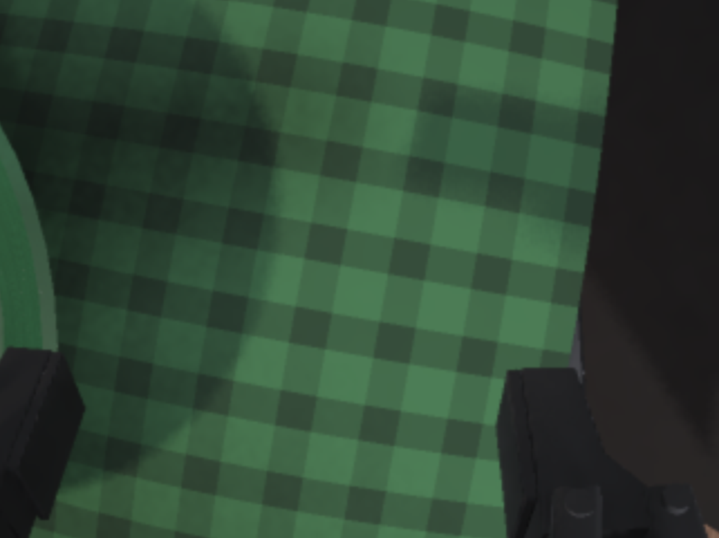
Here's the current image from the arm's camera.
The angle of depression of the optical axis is 88°.
